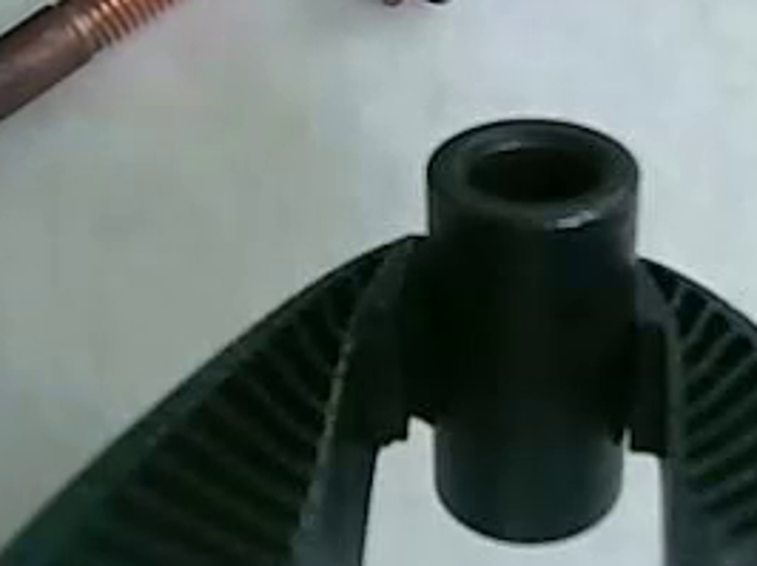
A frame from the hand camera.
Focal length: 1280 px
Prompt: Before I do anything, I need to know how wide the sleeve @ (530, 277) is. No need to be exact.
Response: Around 2 cm

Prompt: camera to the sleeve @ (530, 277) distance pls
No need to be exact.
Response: Around 12 cm

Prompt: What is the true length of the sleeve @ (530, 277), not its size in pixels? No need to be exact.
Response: Around 4 cm

